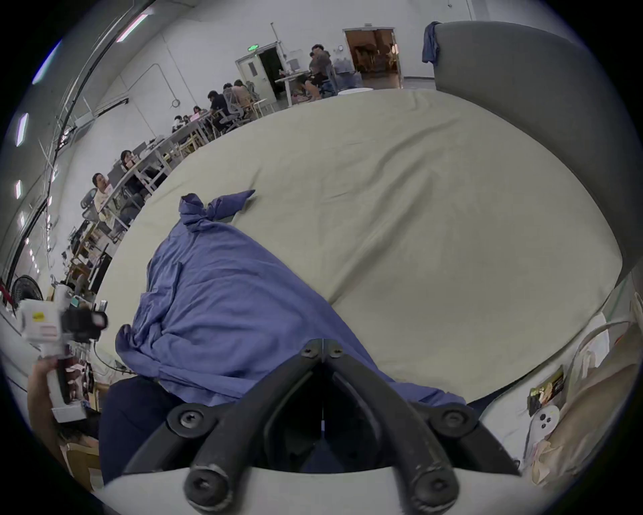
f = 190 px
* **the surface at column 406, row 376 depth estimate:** 15.4 cm
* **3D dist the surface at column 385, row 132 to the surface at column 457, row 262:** 42.1 cm
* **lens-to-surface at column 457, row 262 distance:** 20.2 cm
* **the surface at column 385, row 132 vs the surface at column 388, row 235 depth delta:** 18.4 cm
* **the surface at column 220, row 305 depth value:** 24.6 cm
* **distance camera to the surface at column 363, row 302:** 21.1 cm
